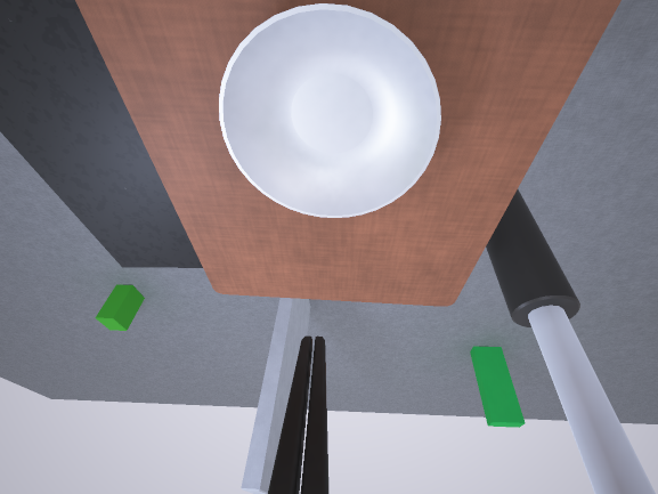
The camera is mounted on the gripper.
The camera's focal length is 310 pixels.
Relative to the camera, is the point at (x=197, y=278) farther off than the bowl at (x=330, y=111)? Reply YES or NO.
YES
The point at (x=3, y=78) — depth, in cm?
Maybe 28 centimeters.
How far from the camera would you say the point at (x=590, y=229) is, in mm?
1567 millimeters, roughly.
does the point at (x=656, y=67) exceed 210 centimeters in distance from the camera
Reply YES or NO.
NO
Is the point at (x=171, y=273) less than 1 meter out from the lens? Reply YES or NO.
NO
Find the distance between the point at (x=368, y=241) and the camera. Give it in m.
0.39 meters from the camera.
